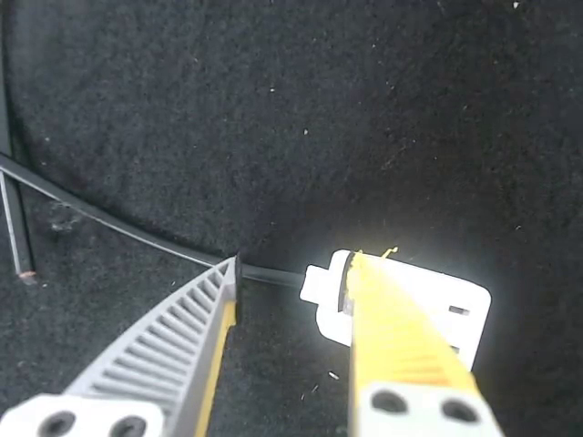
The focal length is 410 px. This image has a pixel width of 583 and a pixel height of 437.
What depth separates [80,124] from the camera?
134mm

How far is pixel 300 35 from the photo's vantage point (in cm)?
13.7

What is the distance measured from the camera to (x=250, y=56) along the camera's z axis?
13.6 cm

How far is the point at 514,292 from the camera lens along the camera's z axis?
0.148 meters

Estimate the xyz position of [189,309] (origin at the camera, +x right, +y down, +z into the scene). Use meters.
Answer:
(-0.023, 0.024, 0.104)

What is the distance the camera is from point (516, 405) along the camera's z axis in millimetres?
152

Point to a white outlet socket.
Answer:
(429, 305)

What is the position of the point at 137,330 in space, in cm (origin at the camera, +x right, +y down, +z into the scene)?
(-3.3, 2.7, 9.4)

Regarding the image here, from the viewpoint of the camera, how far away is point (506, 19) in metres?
0.140

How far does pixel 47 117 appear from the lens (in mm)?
134

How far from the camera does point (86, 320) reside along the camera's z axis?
0.458 ft

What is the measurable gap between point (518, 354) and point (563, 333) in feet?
0.061

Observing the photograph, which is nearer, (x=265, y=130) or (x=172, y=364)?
(x=172, y=364)

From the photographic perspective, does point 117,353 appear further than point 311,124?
No

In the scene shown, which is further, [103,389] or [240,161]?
[240,161]

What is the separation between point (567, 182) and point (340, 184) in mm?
81

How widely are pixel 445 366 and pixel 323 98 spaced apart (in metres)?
0.090

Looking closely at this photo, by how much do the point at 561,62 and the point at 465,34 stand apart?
0.119 ft
